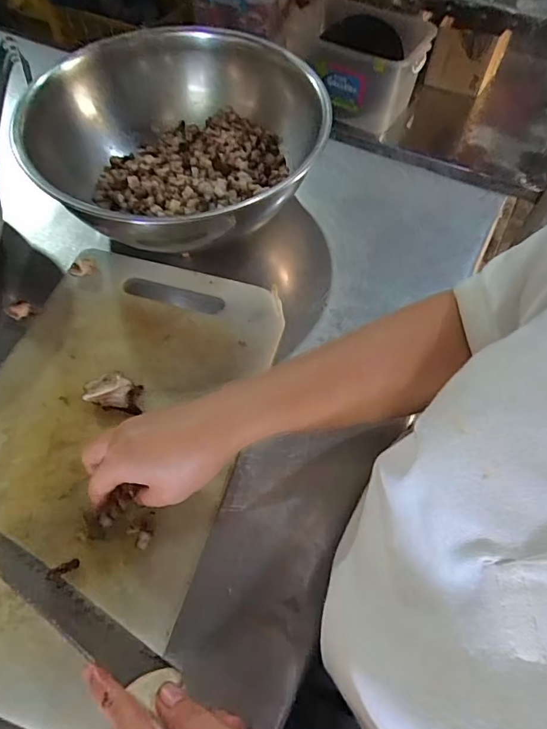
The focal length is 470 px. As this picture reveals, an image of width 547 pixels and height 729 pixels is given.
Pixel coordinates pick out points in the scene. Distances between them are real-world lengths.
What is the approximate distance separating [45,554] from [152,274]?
0.945 feet

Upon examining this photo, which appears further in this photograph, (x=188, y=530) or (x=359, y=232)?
(x=359, y=232)

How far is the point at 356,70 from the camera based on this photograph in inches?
50.14

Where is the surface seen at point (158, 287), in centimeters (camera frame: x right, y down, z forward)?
(-12.3, -8.2, 50.4)

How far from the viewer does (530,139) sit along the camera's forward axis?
1797mm

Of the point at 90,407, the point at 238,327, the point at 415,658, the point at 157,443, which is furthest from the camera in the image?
the point at 238,327

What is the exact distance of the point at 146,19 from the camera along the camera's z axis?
4.573 feet

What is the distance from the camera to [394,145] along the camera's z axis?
1.424 metres

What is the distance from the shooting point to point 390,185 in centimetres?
61.7

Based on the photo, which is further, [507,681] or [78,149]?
[78,149]

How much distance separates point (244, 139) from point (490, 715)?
0.579 metres

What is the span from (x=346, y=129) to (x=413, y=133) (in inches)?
9.42

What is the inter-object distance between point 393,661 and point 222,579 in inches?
6.63

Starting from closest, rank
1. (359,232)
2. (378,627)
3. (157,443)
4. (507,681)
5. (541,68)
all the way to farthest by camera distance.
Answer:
1. (507,681)
2. (378,627)
3. (157,443)
4. (359,232)
5. (541,68)

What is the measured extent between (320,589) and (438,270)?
14.00 inches

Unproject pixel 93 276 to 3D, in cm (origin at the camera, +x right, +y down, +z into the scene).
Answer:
(-19.2, -9.3, 50.1)

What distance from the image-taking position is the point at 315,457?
0.409 metres

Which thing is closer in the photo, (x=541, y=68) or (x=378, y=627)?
(x=378, y=627)

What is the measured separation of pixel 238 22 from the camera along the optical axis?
1.323m

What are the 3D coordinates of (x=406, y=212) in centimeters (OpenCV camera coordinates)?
(16.2, -18.6, 58.1)

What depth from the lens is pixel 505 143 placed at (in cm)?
177.9

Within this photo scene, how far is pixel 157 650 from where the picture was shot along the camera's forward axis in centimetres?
33.0

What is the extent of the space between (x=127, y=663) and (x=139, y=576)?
6.2 cm
